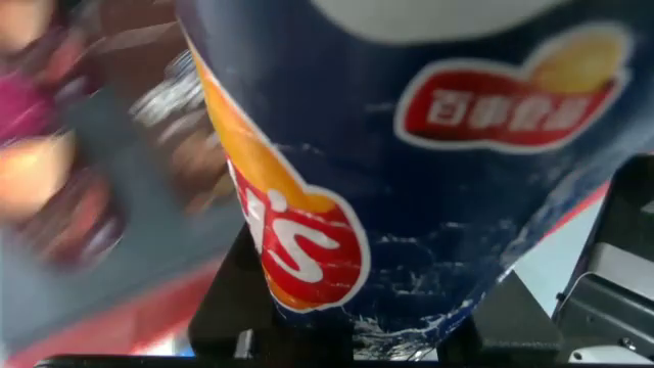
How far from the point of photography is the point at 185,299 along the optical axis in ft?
0.78

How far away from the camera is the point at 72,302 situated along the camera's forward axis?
0.22 meters

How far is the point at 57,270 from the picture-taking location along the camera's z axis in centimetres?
22.0

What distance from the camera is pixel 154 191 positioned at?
24.2 centimetres

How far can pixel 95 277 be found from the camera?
225 millimetres

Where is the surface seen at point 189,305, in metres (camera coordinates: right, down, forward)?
(-0.098, 0.083, 0.238)

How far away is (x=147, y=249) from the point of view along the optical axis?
0.781 ft

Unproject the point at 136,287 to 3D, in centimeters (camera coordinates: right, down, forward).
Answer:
(-13.3, 6.9, 23.2)

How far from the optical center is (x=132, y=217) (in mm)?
236

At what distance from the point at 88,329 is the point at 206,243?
90mm

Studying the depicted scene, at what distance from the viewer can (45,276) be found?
217 mm

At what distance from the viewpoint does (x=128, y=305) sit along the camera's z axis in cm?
22.8

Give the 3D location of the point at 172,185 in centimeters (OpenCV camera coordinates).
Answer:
(-11.3, -0.2, 24.5)

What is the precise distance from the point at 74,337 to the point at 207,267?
0.296 ft
